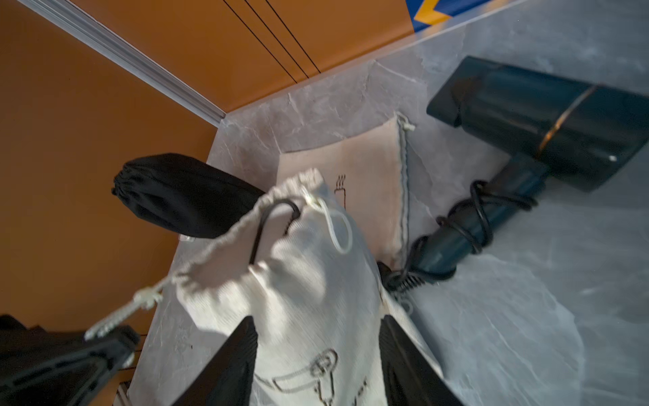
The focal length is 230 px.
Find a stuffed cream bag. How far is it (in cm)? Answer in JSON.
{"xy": [312, 293], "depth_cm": 15.3}
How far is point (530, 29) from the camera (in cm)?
26.1
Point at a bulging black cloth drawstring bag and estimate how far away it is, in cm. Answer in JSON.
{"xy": [176, 192], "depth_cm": 34.2}
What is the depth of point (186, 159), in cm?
36.2
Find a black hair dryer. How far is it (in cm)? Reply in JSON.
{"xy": [571, 129], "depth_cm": 16.4}
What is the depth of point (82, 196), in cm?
51.6
